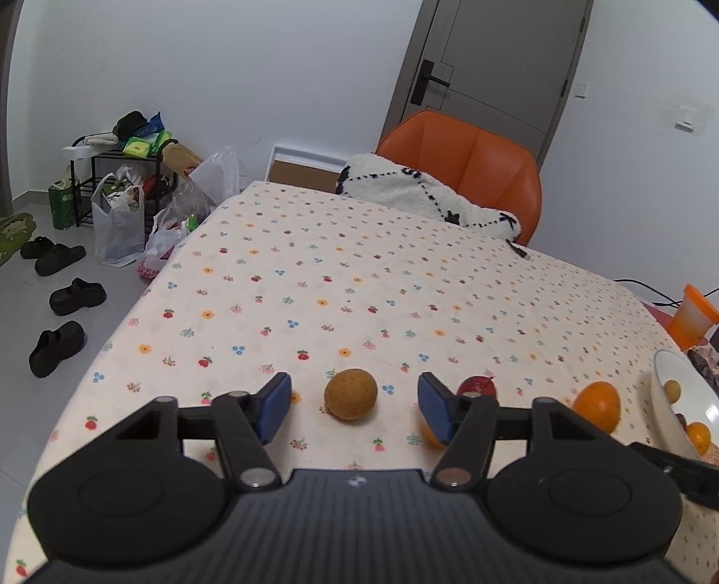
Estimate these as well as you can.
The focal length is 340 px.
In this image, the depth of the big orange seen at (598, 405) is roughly 176mm.
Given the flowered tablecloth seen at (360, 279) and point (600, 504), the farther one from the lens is the flowered tablecloth seen at (360, 279).
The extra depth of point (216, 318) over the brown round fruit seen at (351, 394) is 40mm.
